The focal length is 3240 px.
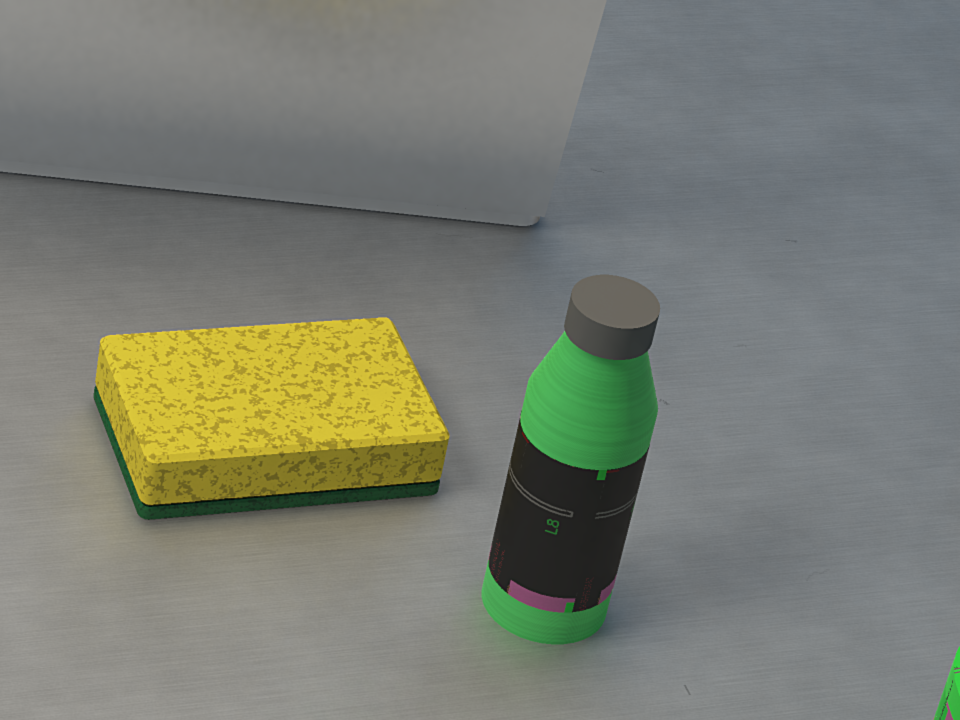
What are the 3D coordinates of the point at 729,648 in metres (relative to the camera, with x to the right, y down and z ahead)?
(0.088, 0.102, 1.144)

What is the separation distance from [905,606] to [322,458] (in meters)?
0.22

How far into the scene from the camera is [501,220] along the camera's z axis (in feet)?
4.37

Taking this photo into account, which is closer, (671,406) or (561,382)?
(561,382)

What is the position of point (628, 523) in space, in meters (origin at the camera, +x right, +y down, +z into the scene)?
(0.051, 0.056, 1.115)

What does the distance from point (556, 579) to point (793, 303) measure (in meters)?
0.26

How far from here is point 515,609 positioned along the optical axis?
1125mm

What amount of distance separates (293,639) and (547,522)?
9.6 centimetres

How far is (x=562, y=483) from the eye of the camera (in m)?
1.09

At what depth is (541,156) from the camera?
130.3 centimetres

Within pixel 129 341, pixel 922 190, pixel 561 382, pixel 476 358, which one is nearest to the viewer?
pixel 561 382

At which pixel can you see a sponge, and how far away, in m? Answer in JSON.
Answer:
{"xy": [268, 417], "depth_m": 1.159}

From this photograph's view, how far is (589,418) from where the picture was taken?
1.07m

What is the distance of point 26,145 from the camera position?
1291 mm

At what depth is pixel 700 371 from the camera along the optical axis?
127.6 cm

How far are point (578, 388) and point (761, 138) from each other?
37.9 centimetres

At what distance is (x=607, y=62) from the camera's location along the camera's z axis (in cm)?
145.4

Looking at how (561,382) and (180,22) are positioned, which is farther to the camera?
(180,22)
